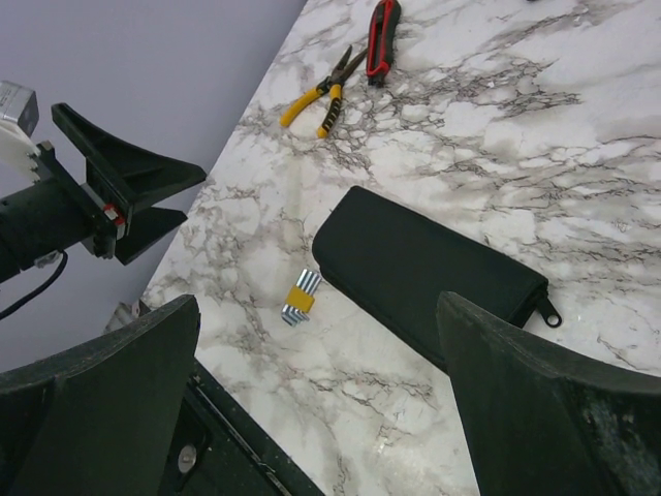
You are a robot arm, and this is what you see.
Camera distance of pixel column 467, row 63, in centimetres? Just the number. 42.3
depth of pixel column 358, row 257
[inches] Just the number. 14.8
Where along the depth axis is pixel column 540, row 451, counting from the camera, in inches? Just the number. 2.9
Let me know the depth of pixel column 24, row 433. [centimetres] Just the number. 6.4
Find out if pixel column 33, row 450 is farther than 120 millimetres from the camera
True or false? False
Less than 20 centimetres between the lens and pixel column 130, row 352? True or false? True
